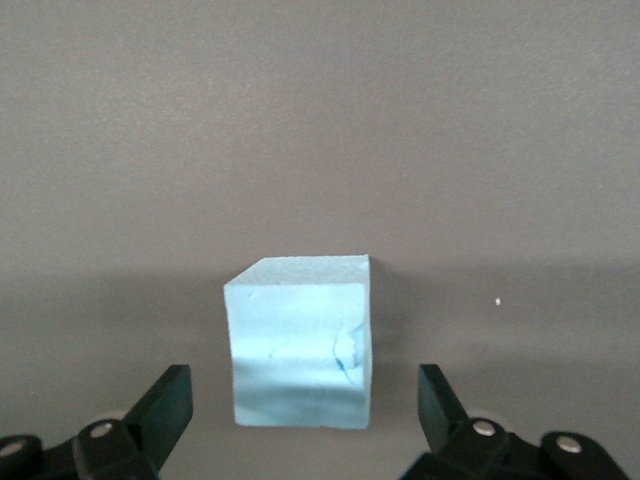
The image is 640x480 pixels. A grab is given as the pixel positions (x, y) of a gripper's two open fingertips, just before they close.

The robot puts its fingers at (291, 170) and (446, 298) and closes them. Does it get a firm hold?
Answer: No

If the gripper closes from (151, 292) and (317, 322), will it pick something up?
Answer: No

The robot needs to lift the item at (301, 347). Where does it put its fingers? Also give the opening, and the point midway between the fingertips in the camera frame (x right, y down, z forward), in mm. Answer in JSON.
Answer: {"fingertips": [[227, 330], [391, 331]], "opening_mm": 75, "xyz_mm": [-7, 41, 176]}

